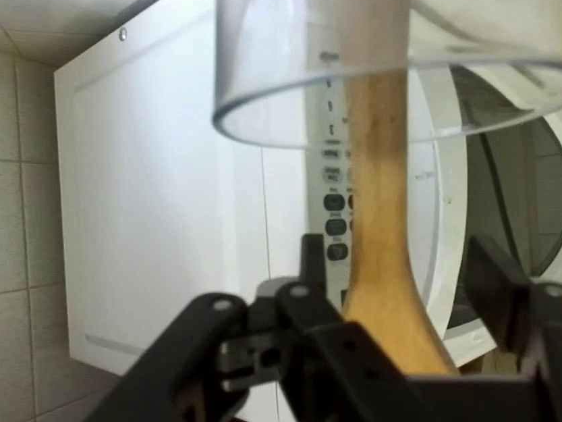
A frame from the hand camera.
what is distance of pixel <193, 98> to the camera
[a] 28.6 centimetres
[b] 62.1 centimetres
a
what is distance of pixel <208, 200> to the camera
[a] 7.5 centimetres
[b] 14.4 centimetres
[c] 27.5 centimetres
c
what is distance of pixel <305, 261> to the camera
[a] 8.9 centimetres
[b] 14.3 centimetres
[c] 5.6 centimetres
[d] 3.5 centimetres
b
what is distance of pixel <177, 341> to the camera
[a] 32.5 centimetres
[b] 10.4 centimetres
[c] 22.2 centimetres
[d] 15.2 centimetres
b
what is distance of pixel <227, 304> to the camera
[a] 2.5 centimetres
[b] 11.6 centimetres
[c] 5.4 centimetres
b
